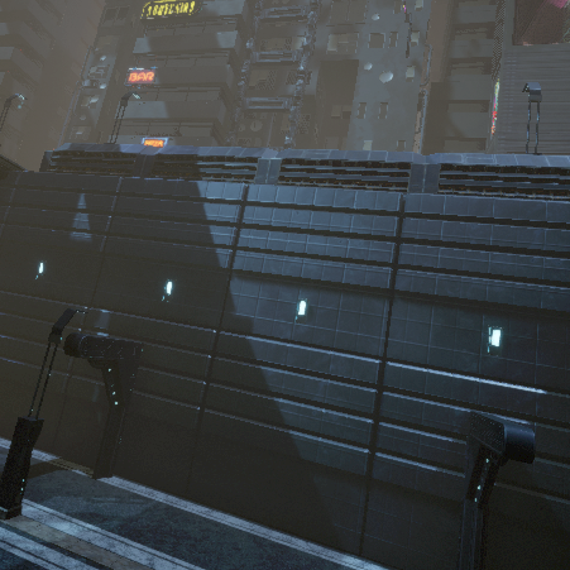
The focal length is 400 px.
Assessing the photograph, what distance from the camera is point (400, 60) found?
97.7 ft

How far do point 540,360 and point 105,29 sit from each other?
136ft

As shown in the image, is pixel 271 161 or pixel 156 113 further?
pixel 156 113

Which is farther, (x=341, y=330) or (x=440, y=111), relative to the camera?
(x=440, y=111)

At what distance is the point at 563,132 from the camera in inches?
983

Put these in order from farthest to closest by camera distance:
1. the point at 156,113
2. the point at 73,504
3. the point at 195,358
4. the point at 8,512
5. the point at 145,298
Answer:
1. the point at 156,113
2. the point at 145,298
3. the point at 195,358
4. the point at 73,504
5. the point at 8,512

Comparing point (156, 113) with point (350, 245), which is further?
point (156, 113)

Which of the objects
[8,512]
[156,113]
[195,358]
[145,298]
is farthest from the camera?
[156,113]

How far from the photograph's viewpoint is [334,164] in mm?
16129

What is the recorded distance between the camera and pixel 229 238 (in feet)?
51.7

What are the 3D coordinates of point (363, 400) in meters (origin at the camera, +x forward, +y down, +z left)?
(13.59, 3.71, -2.48)

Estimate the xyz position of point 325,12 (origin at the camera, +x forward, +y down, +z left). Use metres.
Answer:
(32.01, -22.02, -3.16)

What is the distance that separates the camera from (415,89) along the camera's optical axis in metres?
29.1

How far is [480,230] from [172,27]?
100 feet

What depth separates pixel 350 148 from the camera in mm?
29160

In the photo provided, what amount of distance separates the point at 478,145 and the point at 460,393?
22.5 meters

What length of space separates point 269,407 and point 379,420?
11.9ft

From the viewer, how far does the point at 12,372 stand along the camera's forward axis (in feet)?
54.5

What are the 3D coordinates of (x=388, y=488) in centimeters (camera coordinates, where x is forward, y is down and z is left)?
(1314, 628, -314)

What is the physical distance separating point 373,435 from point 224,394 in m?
5.21

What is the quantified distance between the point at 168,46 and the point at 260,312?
27.0m

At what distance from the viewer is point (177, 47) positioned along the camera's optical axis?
30.7 m

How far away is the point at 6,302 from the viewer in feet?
57.2
